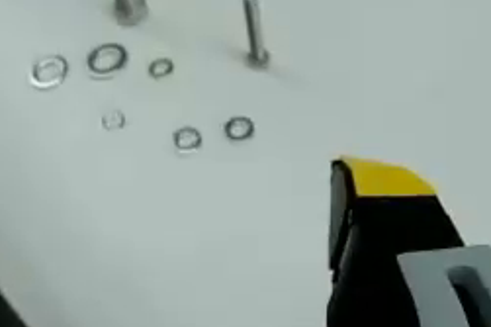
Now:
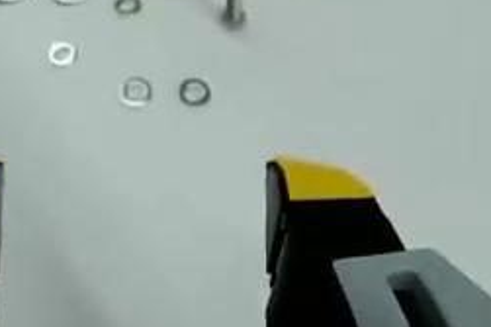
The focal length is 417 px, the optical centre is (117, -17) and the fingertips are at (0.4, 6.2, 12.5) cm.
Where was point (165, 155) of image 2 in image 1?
[224, 189]
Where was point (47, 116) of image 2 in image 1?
[108, 178]
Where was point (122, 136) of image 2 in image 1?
[178, 182]
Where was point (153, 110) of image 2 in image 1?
[203, 153]
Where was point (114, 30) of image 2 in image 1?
[153, 91]
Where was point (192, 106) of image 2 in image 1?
[239, 141]
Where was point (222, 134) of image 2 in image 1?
[270, 160]
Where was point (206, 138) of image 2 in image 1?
[255, 168]
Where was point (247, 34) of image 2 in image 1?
[275, 69]
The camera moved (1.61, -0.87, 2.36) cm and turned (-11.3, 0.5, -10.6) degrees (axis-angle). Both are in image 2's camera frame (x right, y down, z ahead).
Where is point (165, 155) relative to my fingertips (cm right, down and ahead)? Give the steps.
Same point in image 1: (224, 189)
Lens distortion: too large to triangulate
Depth by eye ≈ 20.8 cm
Right of the camera ≈ 2.6 cm
Down from the camera ≈ 9.2 cm
From the fingertips = (right, down, depth) - fingertips = (2.6, 9.2, 20.8) - (0.4, 6.2, 12.5) = (2.2, 3.0, 8.3) cm
Would closing now pinch that exact spot? no
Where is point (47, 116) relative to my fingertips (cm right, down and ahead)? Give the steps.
Same point in image 1: (108, 178)
Lens distortion: too large to triangulate
Depth by eye ≈ 23.7 cm
Right of the camera ≈ -4.1 cm
Down from the camera ≈ 7.9 cm
From the fingertips = (right, down, depth) - fingertips = (-4.1, 7.9, 23.7) - (0.4, 6.2, 12.5) = (-4.5, 1.7, 11.2) cm
Would closing now pinch that exact spot? no
